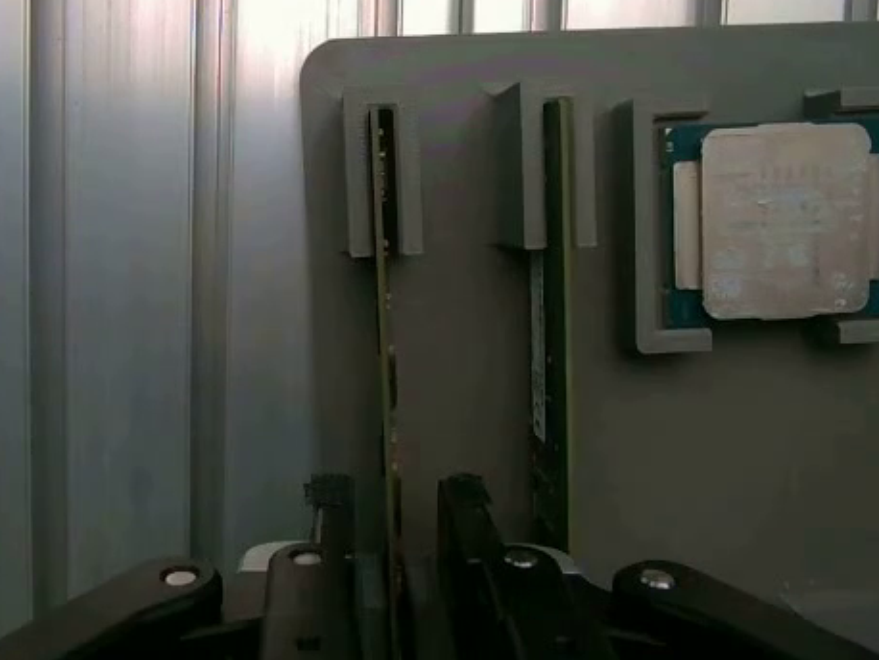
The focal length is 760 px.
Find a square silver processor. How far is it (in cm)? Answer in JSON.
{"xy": [780, 208], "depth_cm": 16.6}
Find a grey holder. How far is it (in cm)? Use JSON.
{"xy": [357, 102], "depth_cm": 15.6}
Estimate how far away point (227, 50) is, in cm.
18.4
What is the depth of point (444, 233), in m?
0.177
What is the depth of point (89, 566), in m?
0.189
